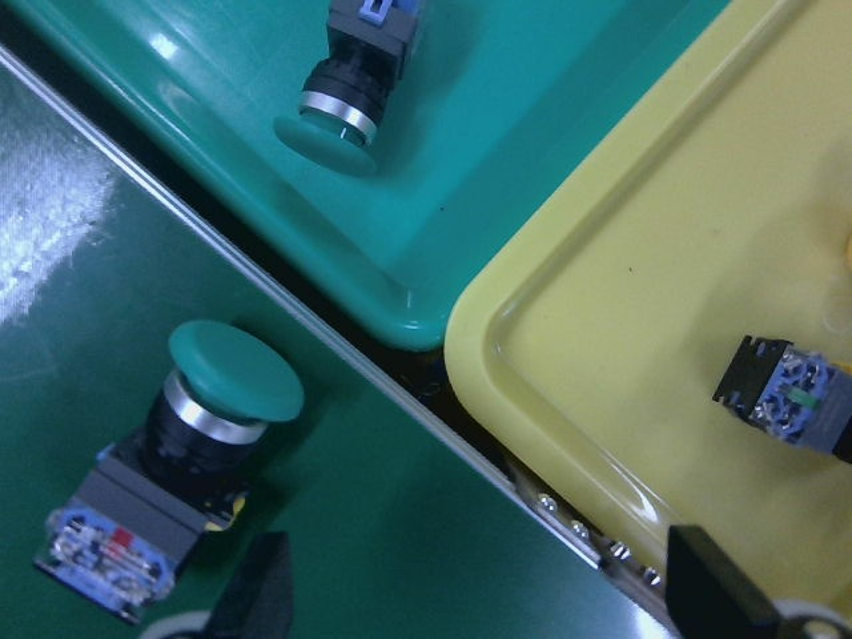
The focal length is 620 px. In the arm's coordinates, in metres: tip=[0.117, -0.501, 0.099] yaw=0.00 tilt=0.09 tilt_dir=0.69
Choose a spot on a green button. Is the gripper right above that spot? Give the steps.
Green button: pixel (241, 380)
Spot straight below the gripper: (459, 498)
Error right in the image: about -0.060 m
Error up in the image: about 0.043 m
Image right, in the arm's axes = (cos(yaw), sin(yaw)) = (cos(0.00), sin(0.00)) = (1.000, 0.000)
Image up, in the arm's axes = (-sin(yaw), cos(yaw)) = (0.000, 1.000)
Move = error right * image right + error up * image up = -0.060 * (1.000, 0.000) + 0.043 * (0.000, 1.000) = (-0.060, 0.043) m
New position = tip + move = (0.117, -0.501) + (-0.060, 0.043) = (0.057, -0.458) m
Length of the move = sqrt((-0.060)^2 + 0.043^2) = 0.074 m
Lined up (within 0.02 m)? 0.074 >= 0.02, so no
